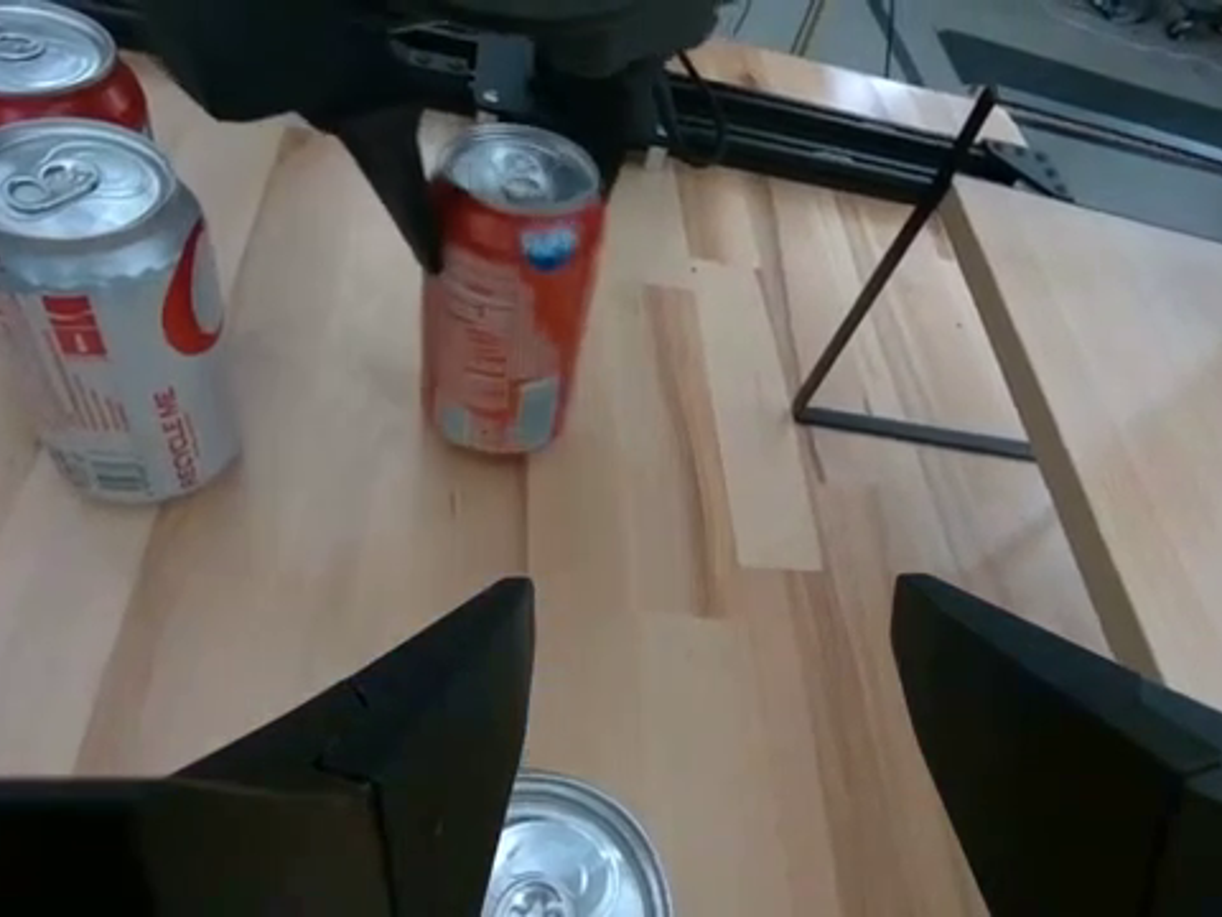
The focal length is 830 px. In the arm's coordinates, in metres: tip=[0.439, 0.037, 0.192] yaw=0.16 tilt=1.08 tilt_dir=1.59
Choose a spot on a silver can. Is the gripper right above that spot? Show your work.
Silver can: pixel (576, 862)
Spot straight below the gripper: (595, 801)
Offset right in the picture ≈ -0.003 m
Offset up in the picture ≈ -0.012 m
Picture right, in the arm's axes = (cos(yaw), sin(yaw)) = (cos(0.16), sin(0.16)) = (0.987, 0.159)
Picture up, in the arm's axes = (-sin(yaw), cos(yaw)) = (-0.159, 0.987)
Move = offset right × picture right + offset up × picture up = -0.003 × (0.987, 0.159) + (-0.012) × (-0.159, 0.987) = (-0.001, -0.012) m
Target = tip + move = (0.439, 0.037) + (-0.001, -0.012) = (0.438, 0.025) m
Length of the move = √((-0.001)² + (-0.012)²) = 0.012 m
Lined up (within 0.02 m)? 0.012 < 0.02, so yes
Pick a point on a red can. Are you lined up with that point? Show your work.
Red can: pixel (8, 62)
Spot straight below the gripper: (595, 801)
Offset right in the picture ≈ -0.195 m
Offset up in the picture ≈ 0.198 m
Picture right, in the arm's axes = (cos(yaw), sin(yaw)) = (cos(0.16), sin(0.16)) = (0.987, 0.159)
Picture up, in the arm's axes = (-sin(yaw), cos(yaw)) = (-0.159, 0.987)
Move = offset right × picture right + offset up × picture up = -0.195 × (0.987, 0.159) + 0.198 × (-0.159, 0.987) = (-0.224, 0.164) m
Target = tip + move = (0.439, 0.037) + (-0.224, 0.164) = (0.215, 0.201) m
Length of the move = √((-0.224)² + 0.164²) = 0.278 m
Lined up (within 0.02 m)? 0.278 ≥ 0.02, so no
